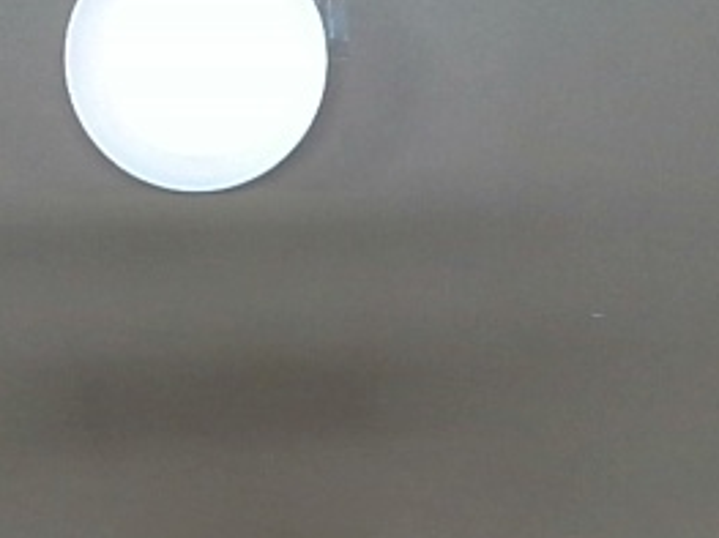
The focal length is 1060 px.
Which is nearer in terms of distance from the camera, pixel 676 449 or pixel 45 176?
pixel 45 176

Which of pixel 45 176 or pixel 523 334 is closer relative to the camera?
pixel 45 176

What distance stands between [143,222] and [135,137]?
4.8 cm

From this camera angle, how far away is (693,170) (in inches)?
21.59

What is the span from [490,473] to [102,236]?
236 millimetres

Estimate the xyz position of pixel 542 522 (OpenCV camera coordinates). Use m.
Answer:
(0.094, 0.133, 0.578)

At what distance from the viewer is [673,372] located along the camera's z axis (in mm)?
568

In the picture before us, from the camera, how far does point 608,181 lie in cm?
54.6

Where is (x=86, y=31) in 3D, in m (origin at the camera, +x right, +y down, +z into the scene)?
(-0.132, -0.115, 0.493)

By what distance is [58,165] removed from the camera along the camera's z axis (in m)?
0.518

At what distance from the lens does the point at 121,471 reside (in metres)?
0.551

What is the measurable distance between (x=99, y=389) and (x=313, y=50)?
205mm

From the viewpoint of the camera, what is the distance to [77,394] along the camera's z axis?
0.541m

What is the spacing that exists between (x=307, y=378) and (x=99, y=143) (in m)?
0.161

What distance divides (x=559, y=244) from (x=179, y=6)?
223 mm

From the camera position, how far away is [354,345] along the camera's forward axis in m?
0.550

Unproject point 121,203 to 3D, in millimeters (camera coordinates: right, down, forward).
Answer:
(-121, -33, 525)

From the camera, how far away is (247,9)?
506mm

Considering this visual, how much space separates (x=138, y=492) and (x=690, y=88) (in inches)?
13.65

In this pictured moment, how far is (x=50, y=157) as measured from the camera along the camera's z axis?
0.517 m
